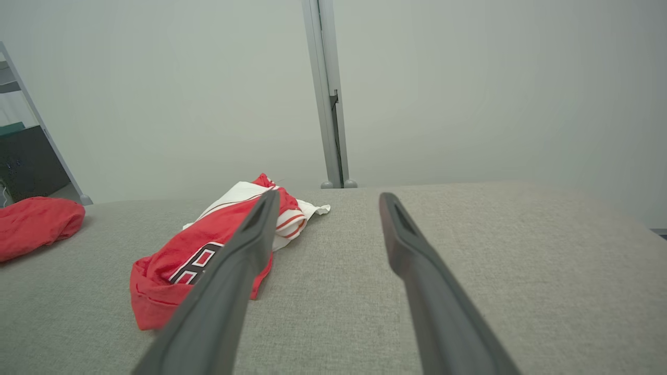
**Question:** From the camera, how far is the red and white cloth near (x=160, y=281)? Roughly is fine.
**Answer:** ~23 centimeters

